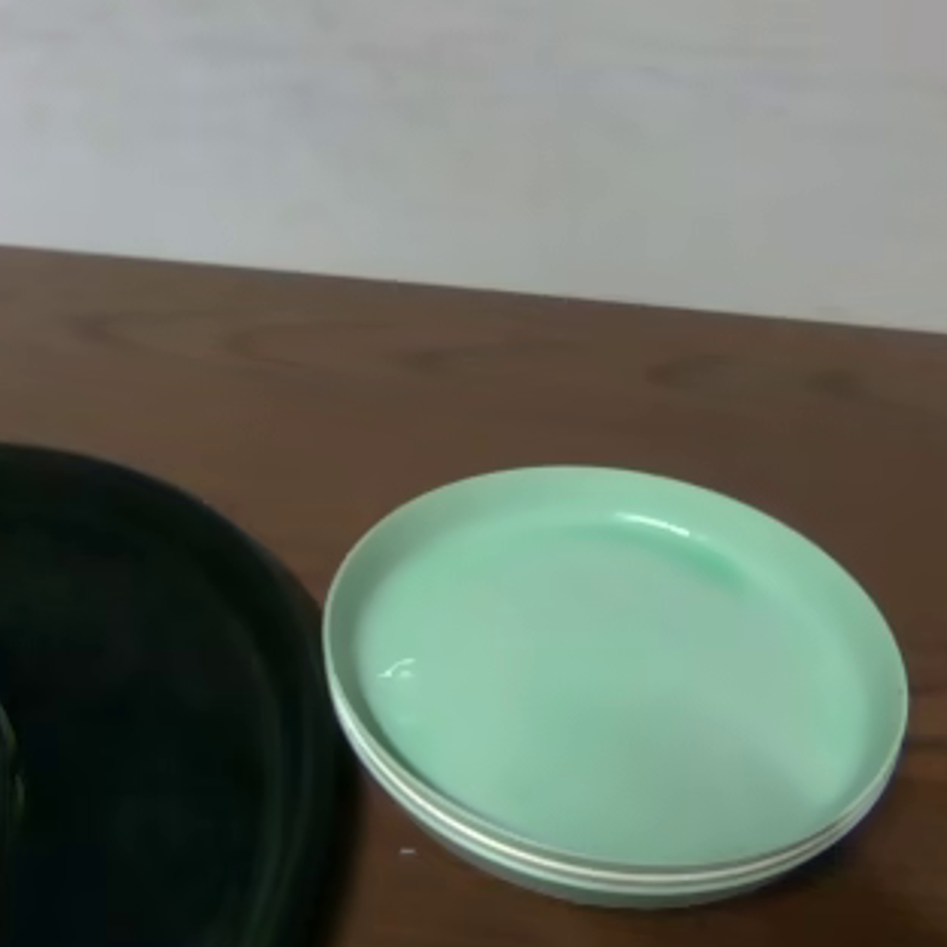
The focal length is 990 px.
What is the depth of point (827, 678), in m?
0.33
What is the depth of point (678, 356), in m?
0.56
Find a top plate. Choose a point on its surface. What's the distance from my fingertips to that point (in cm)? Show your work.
Where the fingertips would meet: at (483, 776), depth ≈ 9.5 cm
Top plate: at (617, 669), depth ≈ 33.4 cm
Ahead = object depth - fingertip depth = 33.4 - 9.5 = 23.9 cm
Right of the fingertips ≈ 4.5 cm
Down from the fingertips ≈ 5.1 cm
Distance = sqrt(ahead^2 + right^2 + down^2) = sqrt(23.9^2 + 4.5^2 + 5.1^2) = 24.8 cm
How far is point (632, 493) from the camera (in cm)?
39.9
